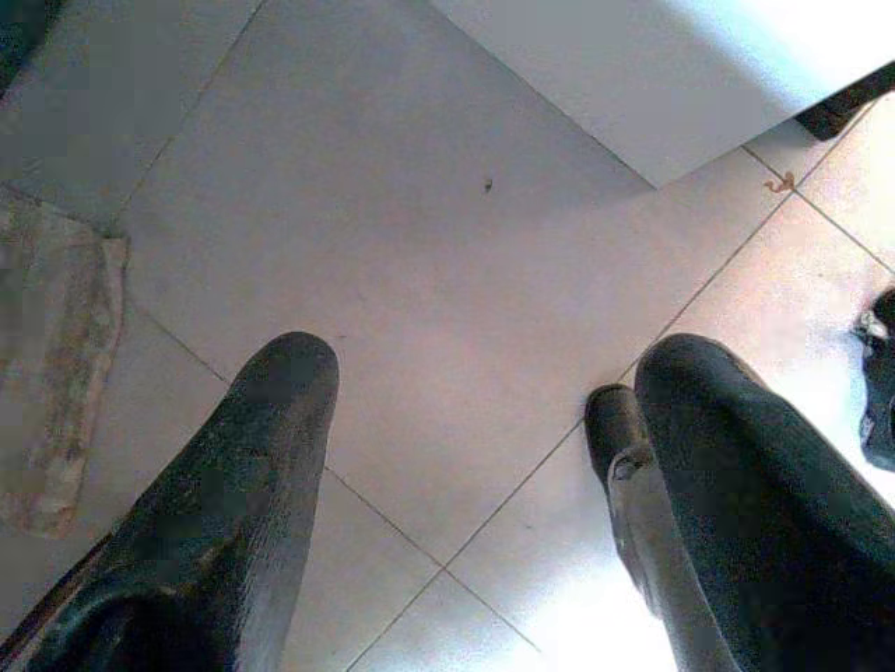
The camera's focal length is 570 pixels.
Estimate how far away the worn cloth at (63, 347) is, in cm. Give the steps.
Physical span: about 39.6 cm
Edges: (63, 213), (63, 529)
Apparent span = 529 - 213 = 316 px
Depth = focal length * physical span / apparent span = 570 * 39.6 / 316 = 71.4 cm
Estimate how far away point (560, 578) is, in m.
0.640
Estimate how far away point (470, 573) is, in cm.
65.2
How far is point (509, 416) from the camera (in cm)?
62.9
